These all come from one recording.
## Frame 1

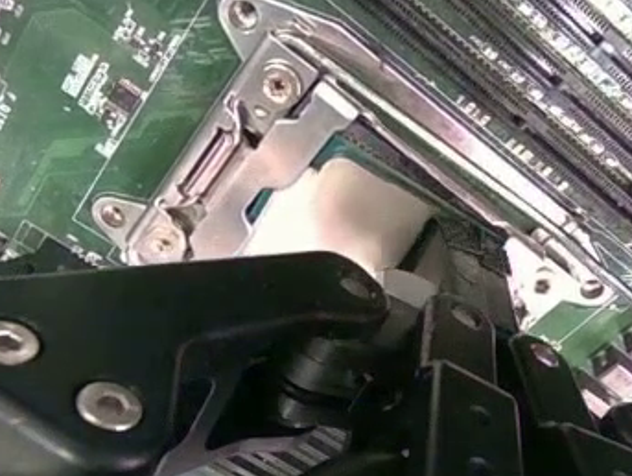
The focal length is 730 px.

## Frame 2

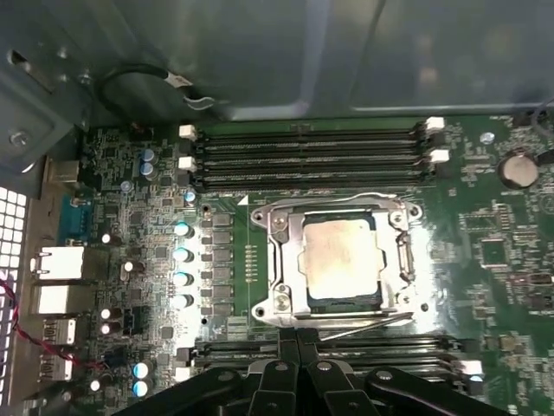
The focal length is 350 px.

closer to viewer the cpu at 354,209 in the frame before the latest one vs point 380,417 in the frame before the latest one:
Point 380,417 in the frame before the latest one.
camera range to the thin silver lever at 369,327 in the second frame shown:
0.195 m.
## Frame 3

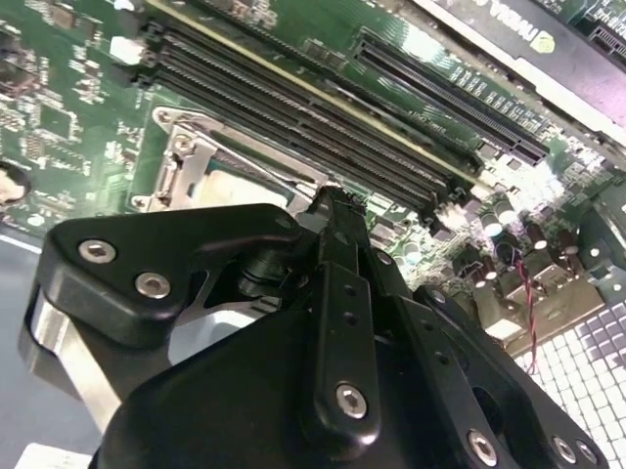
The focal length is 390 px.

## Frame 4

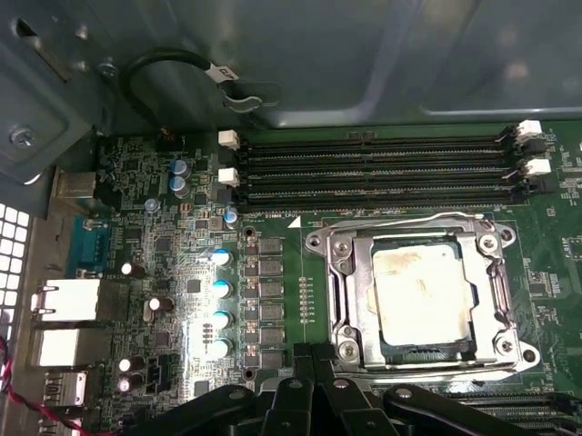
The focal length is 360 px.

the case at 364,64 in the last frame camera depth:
0.155 m.
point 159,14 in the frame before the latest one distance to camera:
0.137 m.
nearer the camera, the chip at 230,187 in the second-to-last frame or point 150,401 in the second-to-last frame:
Point 150,401 in the second-to-last frame.
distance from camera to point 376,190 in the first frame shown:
0.151 m.
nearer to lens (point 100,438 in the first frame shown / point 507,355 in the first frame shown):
Point 100,438 in the first frame shown.
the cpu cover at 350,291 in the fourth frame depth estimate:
0.167 m.
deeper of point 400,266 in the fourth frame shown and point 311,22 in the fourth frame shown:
Point 400,266 in the fourth frame shown.
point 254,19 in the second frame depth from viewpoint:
0.145 m.
